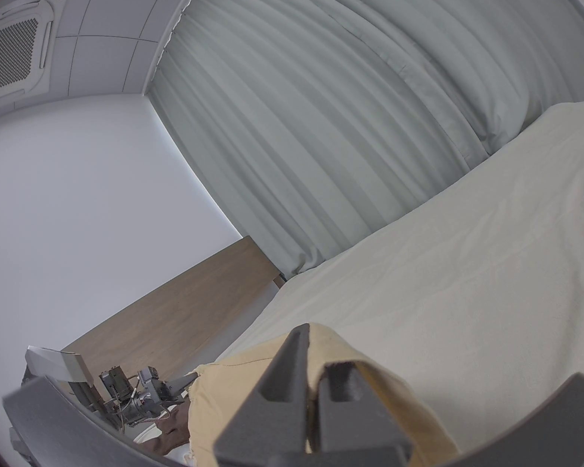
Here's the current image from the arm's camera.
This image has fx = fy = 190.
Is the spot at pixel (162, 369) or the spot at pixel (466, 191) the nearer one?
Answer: The spot at pixel (466, 191) is closer.
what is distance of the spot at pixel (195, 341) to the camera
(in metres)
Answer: 0.908 metres or so.
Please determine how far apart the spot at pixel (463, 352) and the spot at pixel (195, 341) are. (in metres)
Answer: That's roughly 1.124 metres.
